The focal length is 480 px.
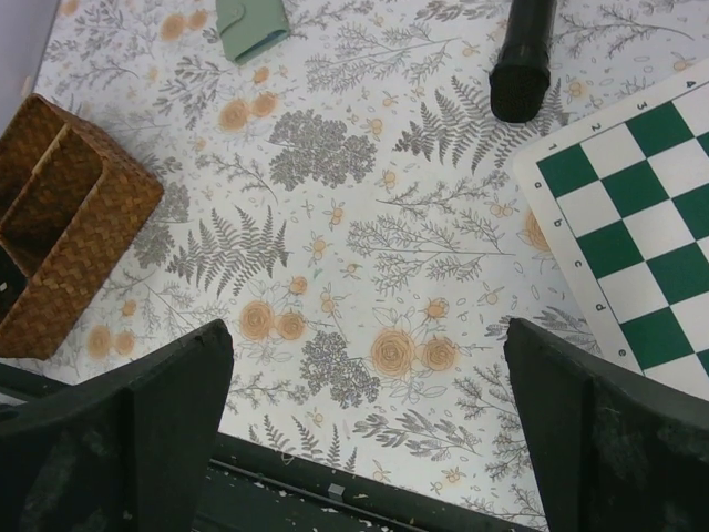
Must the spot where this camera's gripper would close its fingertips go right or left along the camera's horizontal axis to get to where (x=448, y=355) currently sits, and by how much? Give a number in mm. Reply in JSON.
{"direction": "right", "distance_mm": 75}

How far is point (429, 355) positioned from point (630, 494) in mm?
334

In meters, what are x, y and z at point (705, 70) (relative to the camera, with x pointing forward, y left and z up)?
(0.364, -0.275, 0.154)

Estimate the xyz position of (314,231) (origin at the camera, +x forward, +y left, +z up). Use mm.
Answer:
(476, 40, 34)

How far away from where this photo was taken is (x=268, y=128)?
526 mm

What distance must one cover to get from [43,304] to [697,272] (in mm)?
621

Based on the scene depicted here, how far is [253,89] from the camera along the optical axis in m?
0.546

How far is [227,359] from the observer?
0.146 m

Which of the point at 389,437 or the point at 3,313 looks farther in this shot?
the point at 3,313

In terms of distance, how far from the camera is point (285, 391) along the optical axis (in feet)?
1.488

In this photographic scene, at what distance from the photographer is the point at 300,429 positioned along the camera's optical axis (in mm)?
440

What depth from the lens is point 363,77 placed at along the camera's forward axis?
491 mm

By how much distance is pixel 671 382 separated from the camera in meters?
0.333

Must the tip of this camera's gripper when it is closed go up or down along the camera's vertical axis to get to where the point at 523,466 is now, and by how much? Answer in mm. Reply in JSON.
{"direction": "down", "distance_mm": 134}

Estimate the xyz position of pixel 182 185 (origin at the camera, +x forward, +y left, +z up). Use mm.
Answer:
(558, 198, 92)

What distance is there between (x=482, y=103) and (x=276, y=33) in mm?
262

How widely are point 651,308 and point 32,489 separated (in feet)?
1.270

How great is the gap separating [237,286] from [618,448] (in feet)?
1.481

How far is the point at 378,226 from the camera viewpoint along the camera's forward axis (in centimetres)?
45.0

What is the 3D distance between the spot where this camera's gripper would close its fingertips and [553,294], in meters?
0.276

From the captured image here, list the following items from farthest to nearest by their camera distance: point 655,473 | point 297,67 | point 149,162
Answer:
point 149,162 → point 297,67 → point 655,473

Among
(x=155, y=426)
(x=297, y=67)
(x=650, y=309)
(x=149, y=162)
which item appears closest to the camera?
(x=155, y=426)

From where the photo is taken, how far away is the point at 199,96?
57.6 cm

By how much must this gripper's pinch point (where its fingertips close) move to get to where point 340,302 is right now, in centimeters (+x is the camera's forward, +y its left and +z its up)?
(30.0, 1.7, -1.4)

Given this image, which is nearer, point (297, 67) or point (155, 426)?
point (155, 426)

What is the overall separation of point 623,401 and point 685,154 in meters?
0.364
